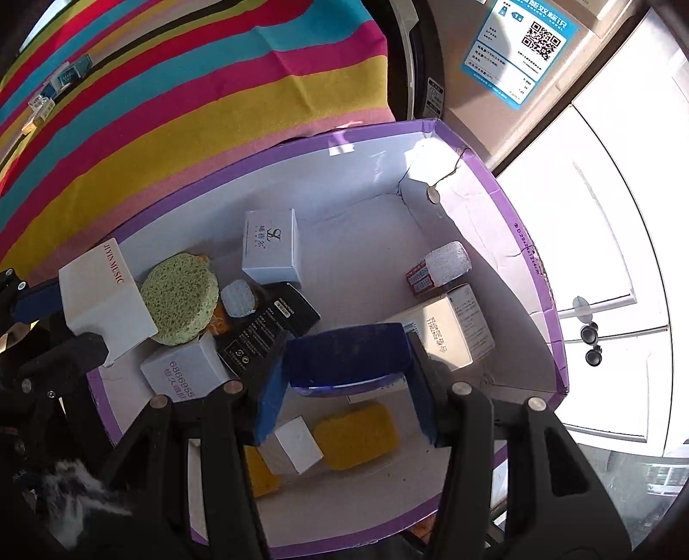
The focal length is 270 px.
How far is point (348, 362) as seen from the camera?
0.097m

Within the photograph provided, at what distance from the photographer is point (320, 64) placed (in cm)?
14.2

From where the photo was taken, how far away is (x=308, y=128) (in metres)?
0.135

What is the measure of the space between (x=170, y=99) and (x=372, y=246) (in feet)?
0.726

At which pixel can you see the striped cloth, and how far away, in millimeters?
(172, 107), 121 millimeters

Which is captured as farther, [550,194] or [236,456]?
[550,194]

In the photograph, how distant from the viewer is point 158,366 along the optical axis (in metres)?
0.155

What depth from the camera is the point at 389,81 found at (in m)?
0.201

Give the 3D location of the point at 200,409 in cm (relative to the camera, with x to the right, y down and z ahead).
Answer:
(-4.9, 4.7, 6.7)

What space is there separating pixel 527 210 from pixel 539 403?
306mm

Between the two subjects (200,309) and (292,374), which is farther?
(200,309)

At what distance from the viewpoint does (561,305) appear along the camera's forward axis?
0.285 metres

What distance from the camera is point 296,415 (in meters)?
0.207

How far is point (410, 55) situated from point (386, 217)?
16.5cm

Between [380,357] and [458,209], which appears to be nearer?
[380,357]

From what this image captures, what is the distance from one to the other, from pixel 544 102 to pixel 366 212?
21.2 centimetres

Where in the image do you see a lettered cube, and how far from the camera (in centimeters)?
(271, 245), 16.5 centimeters

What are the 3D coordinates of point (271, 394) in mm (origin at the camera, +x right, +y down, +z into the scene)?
(-27, 43, 80)

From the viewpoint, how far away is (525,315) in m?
0.176
